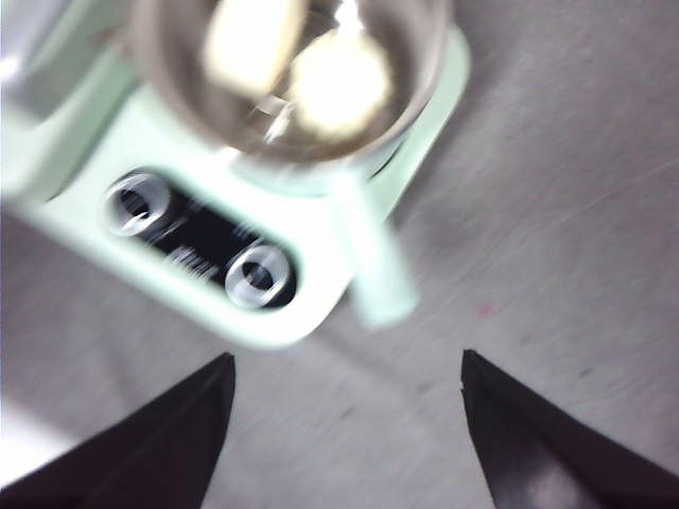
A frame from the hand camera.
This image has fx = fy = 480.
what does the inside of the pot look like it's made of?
shiny metal
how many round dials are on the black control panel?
two dials
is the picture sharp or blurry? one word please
blurry
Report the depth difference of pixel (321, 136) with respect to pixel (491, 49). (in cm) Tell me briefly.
-13.3 cm.
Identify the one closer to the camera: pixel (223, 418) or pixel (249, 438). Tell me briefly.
Pixel (223, 418) is nearer.
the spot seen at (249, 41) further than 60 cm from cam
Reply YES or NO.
NO
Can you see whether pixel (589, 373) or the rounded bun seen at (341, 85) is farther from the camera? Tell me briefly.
Pixel (589, 373) is further.
